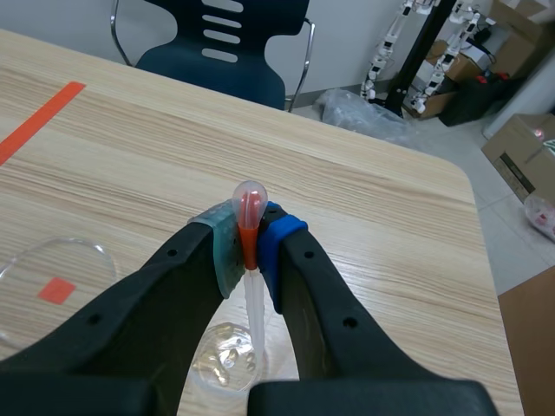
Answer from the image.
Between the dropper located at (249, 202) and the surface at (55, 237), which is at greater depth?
surface at (55, 237)

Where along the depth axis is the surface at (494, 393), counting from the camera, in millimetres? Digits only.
301

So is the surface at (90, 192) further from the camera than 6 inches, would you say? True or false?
True.

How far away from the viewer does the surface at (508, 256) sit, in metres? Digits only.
1.379

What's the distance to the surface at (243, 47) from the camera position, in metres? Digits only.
1.004

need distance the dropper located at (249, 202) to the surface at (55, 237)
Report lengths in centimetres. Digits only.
27.3

